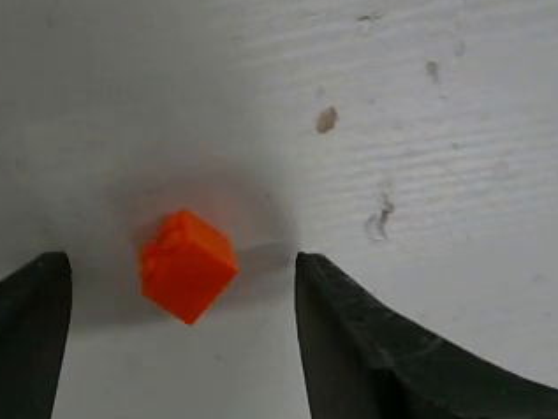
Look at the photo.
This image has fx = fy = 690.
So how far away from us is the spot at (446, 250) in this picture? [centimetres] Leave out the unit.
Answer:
16.8
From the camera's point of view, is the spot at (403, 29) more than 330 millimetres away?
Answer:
no
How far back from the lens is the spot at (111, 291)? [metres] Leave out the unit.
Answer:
0.153
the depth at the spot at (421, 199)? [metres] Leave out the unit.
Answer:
0.161
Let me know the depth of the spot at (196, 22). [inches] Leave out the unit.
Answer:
5.3
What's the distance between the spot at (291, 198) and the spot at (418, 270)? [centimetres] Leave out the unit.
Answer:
3.7
